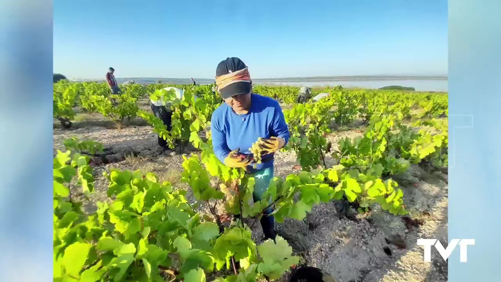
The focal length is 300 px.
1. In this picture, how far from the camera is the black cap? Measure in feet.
7.0 ft
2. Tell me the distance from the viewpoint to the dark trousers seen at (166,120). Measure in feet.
14.0 ft
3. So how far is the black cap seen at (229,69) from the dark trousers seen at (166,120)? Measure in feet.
7.8 ft
